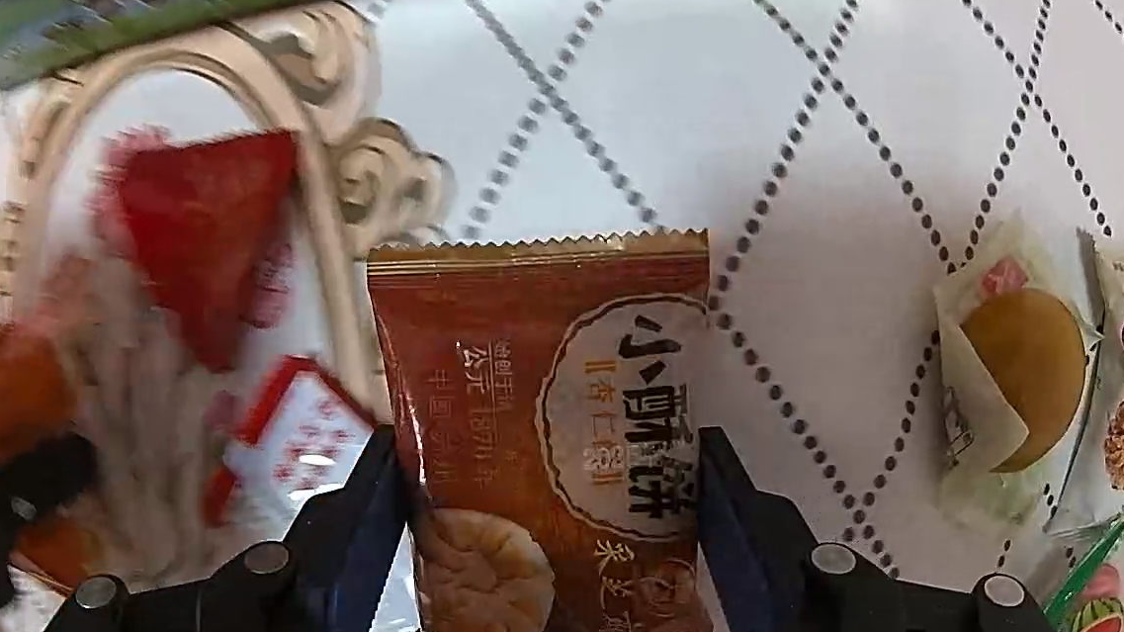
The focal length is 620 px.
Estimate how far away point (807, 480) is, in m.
0.098
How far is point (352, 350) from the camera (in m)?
0.118
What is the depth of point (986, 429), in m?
0.093
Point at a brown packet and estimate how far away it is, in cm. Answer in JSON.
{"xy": [558, 449], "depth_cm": 9.7}
